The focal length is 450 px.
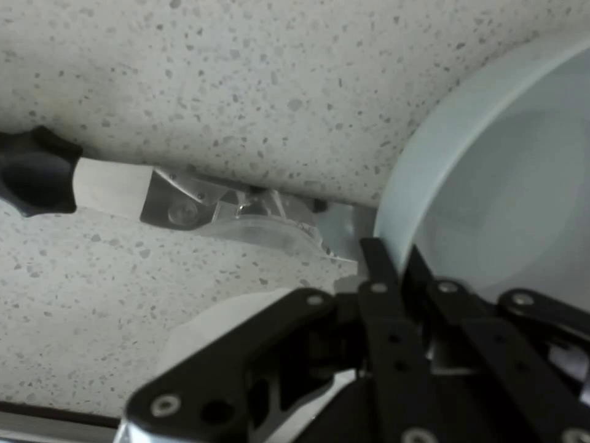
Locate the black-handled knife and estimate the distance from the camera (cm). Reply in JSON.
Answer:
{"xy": [111, 187], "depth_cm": 18.1}

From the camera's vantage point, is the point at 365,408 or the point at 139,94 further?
the point at 139,94

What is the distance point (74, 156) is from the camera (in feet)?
0.562

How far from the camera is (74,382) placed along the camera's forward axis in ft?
0.724

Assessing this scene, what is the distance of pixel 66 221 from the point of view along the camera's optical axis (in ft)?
0.624

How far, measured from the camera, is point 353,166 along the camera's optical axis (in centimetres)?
19.9

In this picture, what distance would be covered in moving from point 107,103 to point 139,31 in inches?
1.17

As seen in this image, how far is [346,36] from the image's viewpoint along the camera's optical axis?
0.584 ft

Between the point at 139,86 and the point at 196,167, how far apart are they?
3.8cm

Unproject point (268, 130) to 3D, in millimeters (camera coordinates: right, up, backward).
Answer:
(-11, 38, -188)

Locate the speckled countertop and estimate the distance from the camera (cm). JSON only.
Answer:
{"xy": [274, 93], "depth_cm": 18.2}

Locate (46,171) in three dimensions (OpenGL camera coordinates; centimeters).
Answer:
(-9.2, 1.8, -16.9)

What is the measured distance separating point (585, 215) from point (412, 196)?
12.2 centimetres

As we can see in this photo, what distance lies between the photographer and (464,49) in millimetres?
187

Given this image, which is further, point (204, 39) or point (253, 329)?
point (204, 39)

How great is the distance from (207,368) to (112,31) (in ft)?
0.434

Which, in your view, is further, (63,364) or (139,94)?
(63,364)

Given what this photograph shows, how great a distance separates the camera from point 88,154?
0.181 m

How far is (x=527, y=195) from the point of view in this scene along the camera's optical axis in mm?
209

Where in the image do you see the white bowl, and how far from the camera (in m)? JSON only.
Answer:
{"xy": [557, 185], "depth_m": 0.208}
